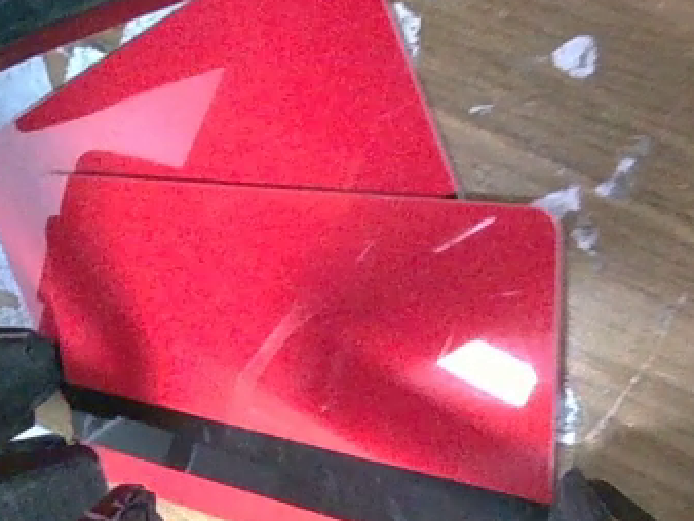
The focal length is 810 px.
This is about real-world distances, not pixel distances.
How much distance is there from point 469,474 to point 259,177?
1.89 inches

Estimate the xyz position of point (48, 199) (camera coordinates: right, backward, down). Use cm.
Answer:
(-4.9, -13.3, -1.0)

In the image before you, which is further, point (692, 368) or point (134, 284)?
point (134, 284)

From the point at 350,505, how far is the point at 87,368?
5.3 centimetres

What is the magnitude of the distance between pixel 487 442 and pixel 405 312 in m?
0.019

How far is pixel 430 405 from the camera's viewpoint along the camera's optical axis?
0.339 ft

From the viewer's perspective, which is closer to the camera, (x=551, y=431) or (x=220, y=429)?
(x=551, y=431)

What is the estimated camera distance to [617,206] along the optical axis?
86 mm

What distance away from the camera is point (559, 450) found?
9.6cm

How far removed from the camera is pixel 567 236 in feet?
0.293

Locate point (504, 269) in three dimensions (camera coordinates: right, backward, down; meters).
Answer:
(0.018, -0.094, 0.001)

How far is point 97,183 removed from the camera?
0.126 m

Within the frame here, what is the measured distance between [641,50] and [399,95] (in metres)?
0.028

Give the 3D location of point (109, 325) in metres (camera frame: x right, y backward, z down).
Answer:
(-0.039, -0.132, 0.011)

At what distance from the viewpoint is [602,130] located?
0.277 feet

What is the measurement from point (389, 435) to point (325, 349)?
1.4 cm

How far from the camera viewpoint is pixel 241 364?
119mm

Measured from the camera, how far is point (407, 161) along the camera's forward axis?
9.7 cm

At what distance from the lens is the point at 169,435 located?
131 millimetres

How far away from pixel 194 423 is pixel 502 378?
0.054 meters
